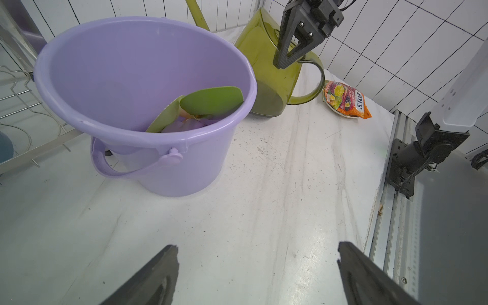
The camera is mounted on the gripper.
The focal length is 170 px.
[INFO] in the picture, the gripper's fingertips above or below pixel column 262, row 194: Below
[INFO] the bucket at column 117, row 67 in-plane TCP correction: Left 0.171 m; up 0.082 m
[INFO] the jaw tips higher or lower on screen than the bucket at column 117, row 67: Lower
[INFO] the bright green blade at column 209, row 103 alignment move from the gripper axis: Left 0.052 m; up 0.044 m
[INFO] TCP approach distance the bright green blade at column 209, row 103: 0.153 m
